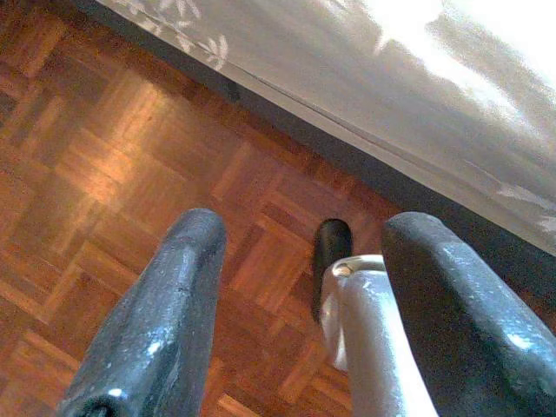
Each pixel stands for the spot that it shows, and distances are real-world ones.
[request] How long would a straight line from the spot at pixel <385, 205> to the spot at pixel <114, 206> be?
[reply] ~52.1 cm.
[request] How far does the camera sit from the spot at pixel <114, 206>?
[reply] ~66.3 cm.
[request] Distance of the spot at pixel <122, 144> from the lens?
[reply] ~66.3 cm.
[request] How far into the scene is the spot at pixel <214, 188>, counting from the camera?
[reply] ~66.2 cm.
